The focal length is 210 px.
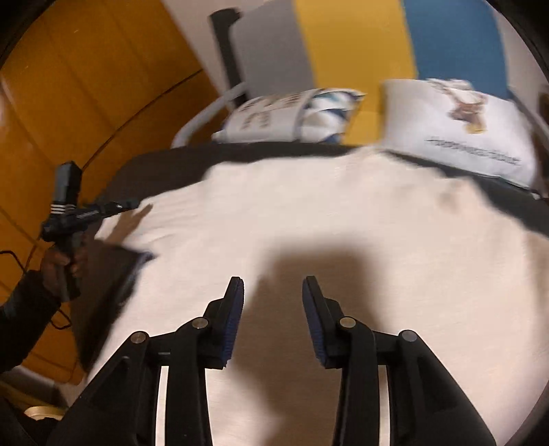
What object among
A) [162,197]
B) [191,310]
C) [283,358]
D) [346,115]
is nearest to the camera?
[283,358]

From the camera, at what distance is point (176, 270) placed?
8.29 inches

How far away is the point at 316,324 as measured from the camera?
8.1 centimetres

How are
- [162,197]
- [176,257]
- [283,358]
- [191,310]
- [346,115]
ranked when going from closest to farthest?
[283,358] → [191,310] → [176,257] → [162,197] → [346,115]

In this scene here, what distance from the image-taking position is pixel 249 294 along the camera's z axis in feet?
0.55

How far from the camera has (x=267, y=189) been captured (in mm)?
226

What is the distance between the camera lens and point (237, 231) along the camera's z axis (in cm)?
20.9

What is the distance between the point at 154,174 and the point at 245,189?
39.7cm

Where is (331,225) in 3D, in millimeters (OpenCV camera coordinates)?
(51, -3, 173)

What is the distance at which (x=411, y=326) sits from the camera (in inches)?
4.07

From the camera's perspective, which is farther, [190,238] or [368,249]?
[190,238]

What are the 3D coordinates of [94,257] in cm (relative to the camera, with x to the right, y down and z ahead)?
(-41.9, 6.7, 36.7)

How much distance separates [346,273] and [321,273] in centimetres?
1.9

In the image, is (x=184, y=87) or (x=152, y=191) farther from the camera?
(x=184, y=87)

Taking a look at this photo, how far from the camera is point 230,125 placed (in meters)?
0.69

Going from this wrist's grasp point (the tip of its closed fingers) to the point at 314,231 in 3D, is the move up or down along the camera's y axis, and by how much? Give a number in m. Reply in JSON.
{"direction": "up", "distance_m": 0.035}

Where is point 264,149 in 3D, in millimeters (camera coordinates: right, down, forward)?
(-11, -130, 329)

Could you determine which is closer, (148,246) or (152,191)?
(148,246)

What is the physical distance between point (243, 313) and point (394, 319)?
113 millimetres

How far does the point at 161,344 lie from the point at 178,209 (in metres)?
0.24

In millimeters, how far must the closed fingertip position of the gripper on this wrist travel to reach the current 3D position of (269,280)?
38

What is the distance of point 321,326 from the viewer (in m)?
0.08

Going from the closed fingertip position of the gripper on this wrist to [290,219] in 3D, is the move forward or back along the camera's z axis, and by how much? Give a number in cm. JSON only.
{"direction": "forward", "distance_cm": 6.4}

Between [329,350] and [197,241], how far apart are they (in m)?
0.19

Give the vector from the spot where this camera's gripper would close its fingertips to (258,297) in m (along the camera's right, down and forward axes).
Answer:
(-0.011, 0.017, 0.032)

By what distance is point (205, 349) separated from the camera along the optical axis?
0.217ft

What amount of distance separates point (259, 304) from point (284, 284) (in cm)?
2.6
